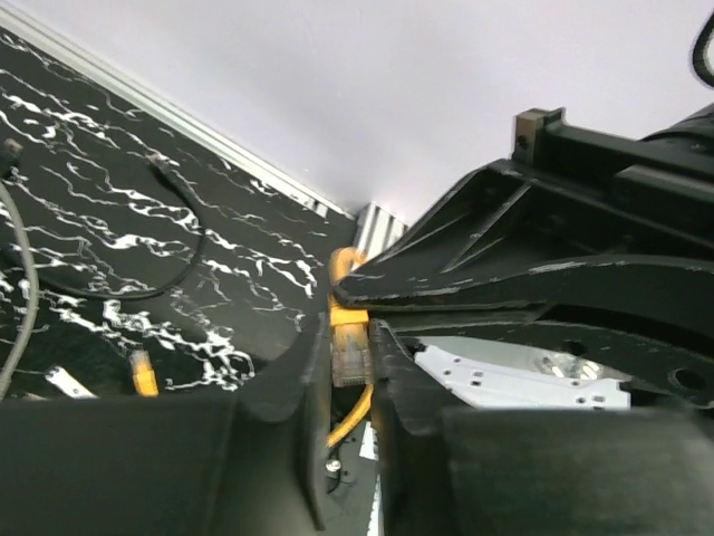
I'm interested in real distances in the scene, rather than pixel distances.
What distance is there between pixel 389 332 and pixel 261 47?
0.509 metres

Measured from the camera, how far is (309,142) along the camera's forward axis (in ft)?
2.082

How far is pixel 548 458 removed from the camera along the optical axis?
0.102 ft

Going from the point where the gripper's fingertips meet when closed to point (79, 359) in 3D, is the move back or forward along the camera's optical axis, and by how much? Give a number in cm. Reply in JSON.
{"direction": "forward", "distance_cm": 27.8}

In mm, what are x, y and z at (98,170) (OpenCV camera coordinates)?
(-304, -119, 504)

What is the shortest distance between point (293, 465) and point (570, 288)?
0.100 m

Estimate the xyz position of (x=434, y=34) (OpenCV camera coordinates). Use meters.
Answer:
(0.083, -0.259, 0.471)

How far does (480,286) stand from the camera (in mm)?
138

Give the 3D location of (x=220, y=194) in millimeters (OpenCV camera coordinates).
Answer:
(-184, -103, 578)

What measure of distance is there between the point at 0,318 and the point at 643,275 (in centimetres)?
50.7

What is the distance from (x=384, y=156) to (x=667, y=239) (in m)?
0.535

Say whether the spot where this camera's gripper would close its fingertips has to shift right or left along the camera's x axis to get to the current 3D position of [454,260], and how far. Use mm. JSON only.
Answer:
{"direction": "right", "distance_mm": 35}

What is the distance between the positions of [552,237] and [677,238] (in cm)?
4.0

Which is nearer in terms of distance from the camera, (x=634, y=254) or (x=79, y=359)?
(x=634, y=254)

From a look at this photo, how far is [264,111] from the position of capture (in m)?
0.603

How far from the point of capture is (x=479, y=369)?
1.396 ft

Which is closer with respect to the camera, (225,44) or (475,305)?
(475,305)

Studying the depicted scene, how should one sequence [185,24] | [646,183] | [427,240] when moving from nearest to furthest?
[646,183] < [427,240] < [185,24]

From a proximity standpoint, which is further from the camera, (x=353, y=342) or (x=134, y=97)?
(x=134, y=97)

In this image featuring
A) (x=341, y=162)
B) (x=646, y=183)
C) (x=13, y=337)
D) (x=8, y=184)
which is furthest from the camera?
(x=341, y=162)

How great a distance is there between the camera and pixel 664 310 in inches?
4.78

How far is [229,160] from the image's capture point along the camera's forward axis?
0.606 m

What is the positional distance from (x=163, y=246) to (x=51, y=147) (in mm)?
161

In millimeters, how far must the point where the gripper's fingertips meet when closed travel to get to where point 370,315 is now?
8

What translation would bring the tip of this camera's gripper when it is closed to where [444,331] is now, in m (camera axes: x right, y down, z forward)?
(0.032, 0.001, 0.001)

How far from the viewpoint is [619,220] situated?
133 mm

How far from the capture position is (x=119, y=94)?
553 millimetres
